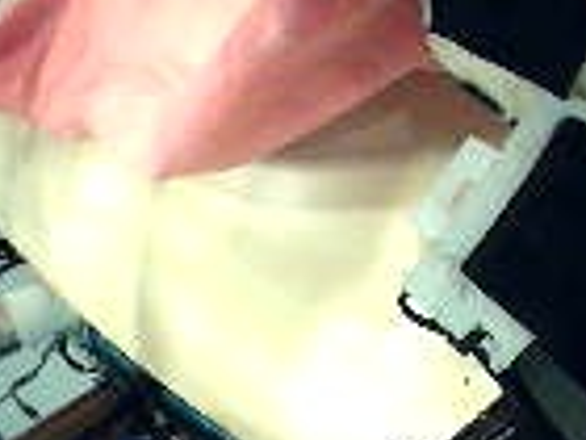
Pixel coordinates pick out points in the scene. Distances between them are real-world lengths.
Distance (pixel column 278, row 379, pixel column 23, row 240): 53.1 cm
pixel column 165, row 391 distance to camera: 41.0 cm
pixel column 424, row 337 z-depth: 18.0 cm
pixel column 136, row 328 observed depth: 32.4 cm
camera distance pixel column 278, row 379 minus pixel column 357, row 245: 4.5 cm
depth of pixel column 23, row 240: 46.1 cm
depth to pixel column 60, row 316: 44.2 cm
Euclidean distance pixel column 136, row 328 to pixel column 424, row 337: 30.5 cm
